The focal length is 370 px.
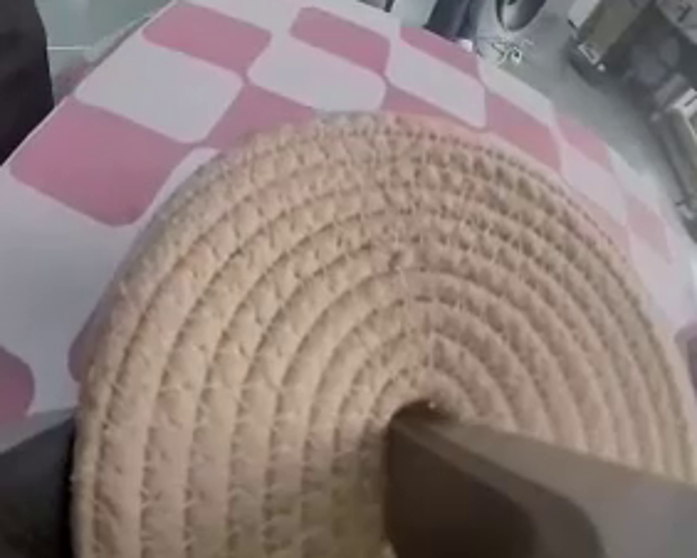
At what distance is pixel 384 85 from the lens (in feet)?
0.840

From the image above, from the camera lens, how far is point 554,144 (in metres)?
0.319

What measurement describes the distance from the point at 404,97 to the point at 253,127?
0.123 metres

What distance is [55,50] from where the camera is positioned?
0.910 m

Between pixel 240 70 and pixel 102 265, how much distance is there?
157 mm

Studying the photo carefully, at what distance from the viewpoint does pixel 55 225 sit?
0.131 m

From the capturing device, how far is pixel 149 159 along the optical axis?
0.533ft

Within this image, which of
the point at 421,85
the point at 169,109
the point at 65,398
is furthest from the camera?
the point at 421,85

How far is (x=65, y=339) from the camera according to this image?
11.9 centimetres

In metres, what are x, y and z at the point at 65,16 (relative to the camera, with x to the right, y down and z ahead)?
(-1.101, -1.086, 0.991)

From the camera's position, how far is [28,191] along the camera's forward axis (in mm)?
130

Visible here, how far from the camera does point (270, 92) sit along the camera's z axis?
0.212 meters

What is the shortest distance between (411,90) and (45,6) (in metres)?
1.777

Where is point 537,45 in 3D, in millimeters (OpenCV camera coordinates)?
(1559, -1720, 2541)

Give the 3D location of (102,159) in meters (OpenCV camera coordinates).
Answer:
(-0.121, -0.060, 0.152)

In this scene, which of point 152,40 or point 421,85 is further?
point 421,85

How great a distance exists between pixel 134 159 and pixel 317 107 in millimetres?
119

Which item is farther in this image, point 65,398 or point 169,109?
point 169,109

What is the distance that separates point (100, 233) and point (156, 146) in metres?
0.058

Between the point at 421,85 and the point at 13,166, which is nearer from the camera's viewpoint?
the point at 13,166

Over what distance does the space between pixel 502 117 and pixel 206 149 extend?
0.251m

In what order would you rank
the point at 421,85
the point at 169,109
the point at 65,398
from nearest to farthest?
the point at 65,398
the point at 169,109
the point at 421,85

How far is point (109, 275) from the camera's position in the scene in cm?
13.6
